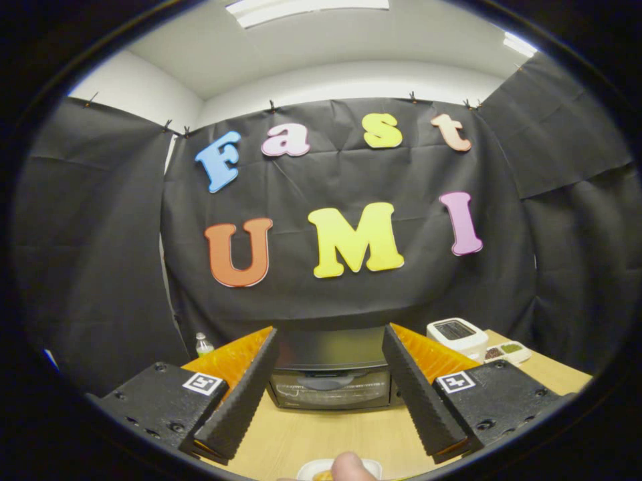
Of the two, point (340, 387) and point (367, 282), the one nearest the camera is point (340, 387).
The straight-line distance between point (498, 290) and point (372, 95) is 1429 mm.
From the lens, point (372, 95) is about 1056 mm away.
